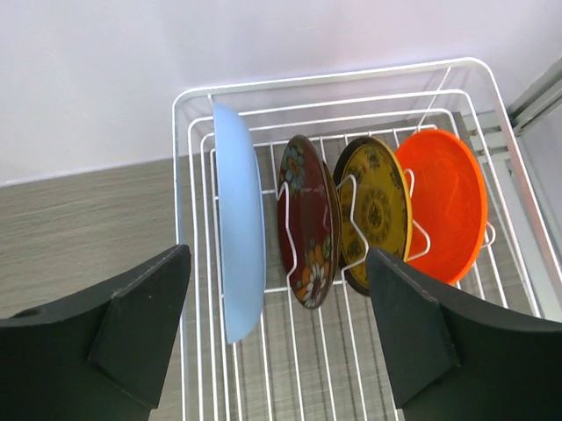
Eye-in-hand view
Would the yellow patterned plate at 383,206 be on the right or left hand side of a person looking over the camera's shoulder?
Right.

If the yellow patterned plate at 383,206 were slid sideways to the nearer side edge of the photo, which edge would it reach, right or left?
Right.

